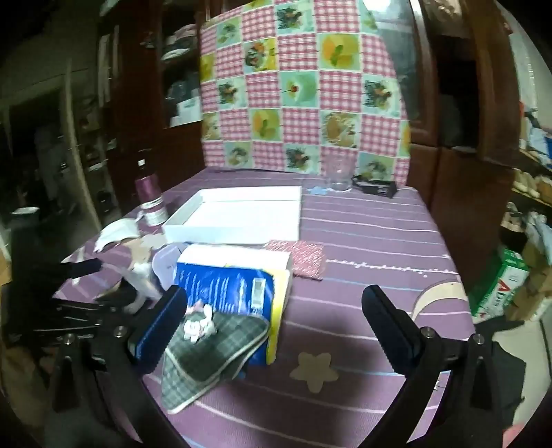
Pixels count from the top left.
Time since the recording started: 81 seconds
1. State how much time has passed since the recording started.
81 seconds have passed since the recording started.
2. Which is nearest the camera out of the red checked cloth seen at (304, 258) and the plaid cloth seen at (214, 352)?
the plaid cloth
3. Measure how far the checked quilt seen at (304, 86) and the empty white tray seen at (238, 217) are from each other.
about 43 cm
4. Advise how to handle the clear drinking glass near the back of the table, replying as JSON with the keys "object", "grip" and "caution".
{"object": "clear drinking glass", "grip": "close gently around the sides and keep it upright", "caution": "it may be fragile, so avoid squeezing hard or knocking it over"}
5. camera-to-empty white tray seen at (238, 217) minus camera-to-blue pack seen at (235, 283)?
about 27 cm
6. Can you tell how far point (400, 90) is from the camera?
about 44 cm
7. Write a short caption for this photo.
A robot gripper reaches over a striped tablecloth scattered with household items, in front of a patchwork hanging and dark wooden furniture.
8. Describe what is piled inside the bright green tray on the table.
The tray on the table is white rather than bright green, and it looks empty.
